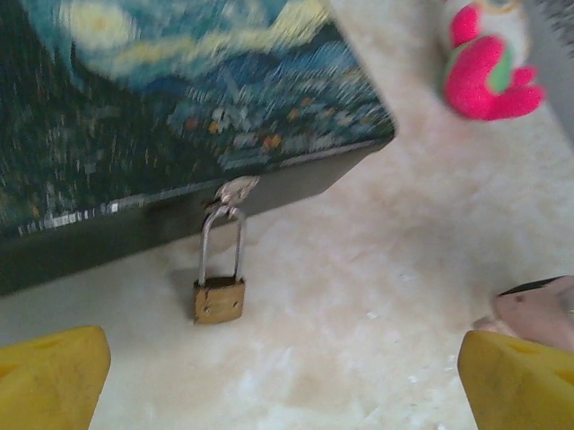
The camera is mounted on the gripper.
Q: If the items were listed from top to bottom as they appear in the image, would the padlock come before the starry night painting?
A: no
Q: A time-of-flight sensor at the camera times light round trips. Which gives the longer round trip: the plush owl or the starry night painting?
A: the plush owl
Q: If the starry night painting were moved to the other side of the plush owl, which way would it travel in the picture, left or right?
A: right
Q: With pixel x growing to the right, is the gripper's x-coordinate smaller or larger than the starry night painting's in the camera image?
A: larger
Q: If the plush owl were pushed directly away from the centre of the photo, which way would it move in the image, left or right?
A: right
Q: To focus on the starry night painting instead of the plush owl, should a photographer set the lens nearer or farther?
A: nearer
